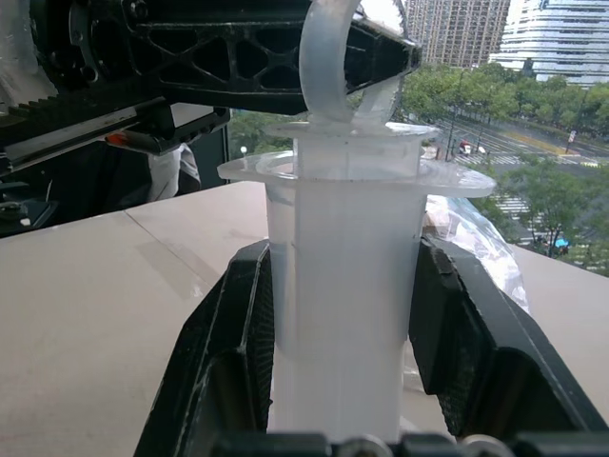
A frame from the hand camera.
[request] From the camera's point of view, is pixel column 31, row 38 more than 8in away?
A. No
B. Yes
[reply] A.
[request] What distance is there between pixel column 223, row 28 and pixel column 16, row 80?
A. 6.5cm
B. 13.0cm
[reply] A.
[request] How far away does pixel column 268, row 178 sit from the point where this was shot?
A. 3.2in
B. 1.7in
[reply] A.
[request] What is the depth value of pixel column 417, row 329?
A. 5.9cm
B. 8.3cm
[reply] B.
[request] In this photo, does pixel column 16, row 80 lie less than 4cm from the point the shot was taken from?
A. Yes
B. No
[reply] B.
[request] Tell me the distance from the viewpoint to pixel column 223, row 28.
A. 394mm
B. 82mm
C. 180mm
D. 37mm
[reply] B.
